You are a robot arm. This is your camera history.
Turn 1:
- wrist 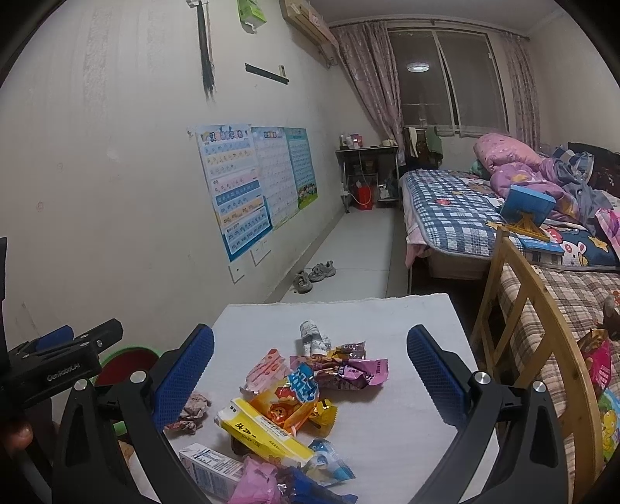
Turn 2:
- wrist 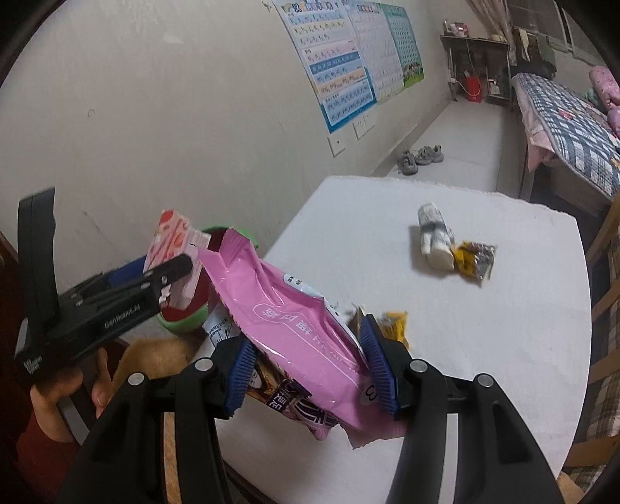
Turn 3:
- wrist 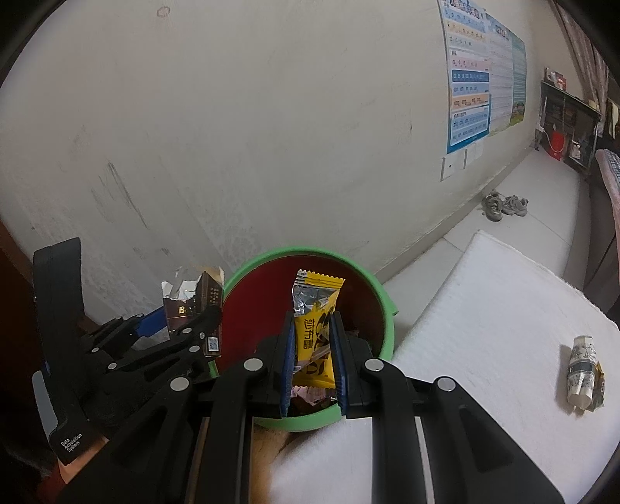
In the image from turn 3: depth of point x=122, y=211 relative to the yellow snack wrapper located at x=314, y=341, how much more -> Approximately 15.5 cm.
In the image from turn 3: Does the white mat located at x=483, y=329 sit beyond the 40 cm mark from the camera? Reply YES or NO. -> NO.
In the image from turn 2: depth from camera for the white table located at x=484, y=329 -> The depth is 21.3 cm.
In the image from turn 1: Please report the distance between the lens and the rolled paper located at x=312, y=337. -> 39.0 cm.
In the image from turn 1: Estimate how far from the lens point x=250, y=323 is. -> About 51.3 cm from the camera.
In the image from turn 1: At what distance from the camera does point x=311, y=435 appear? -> About 26.6 cm.
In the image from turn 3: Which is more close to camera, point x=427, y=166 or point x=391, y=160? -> Going with point x=391, y=160.
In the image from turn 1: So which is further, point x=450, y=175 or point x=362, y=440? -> Point x=450, y=175 is the more distant one.
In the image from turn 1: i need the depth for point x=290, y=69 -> It's about 140.9 cm away.
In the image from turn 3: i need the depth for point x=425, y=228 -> Maybe 79.4 cm.
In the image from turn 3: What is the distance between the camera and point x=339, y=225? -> It's roughly 55.1 cm from the lens.
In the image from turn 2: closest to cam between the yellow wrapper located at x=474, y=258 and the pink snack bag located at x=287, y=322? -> The pink snack bag is closest.
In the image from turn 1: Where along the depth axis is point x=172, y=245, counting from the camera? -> Roughly 70.6 cm.
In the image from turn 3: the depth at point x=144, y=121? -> It's 22.4 cm away.
